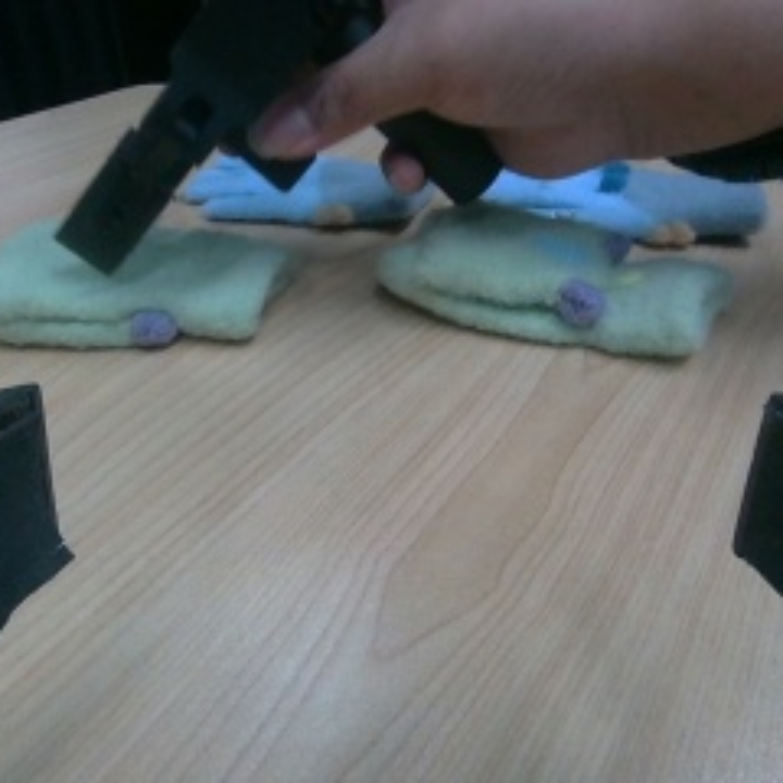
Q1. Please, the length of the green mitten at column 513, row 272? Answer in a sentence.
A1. The longest side of the green mitten at column 513, row 272 is approximately 4.3 inches.

